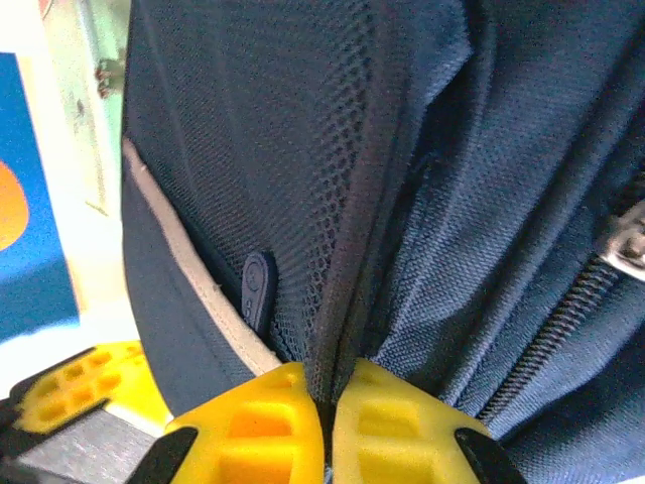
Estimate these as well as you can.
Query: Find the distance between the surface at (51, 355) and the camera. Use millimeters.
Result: 626 mm
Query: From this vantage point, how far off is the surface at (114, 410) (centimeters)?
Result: 17.2 cm
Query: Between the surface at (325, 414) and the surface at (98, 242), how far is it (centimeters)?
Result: 67.9 cm
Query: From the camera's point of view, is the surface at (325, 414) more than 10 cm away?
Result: no
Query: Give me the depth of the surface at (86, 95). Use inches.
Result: 17.0 in
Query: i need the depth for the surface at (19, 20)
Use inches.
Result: 20.9 in
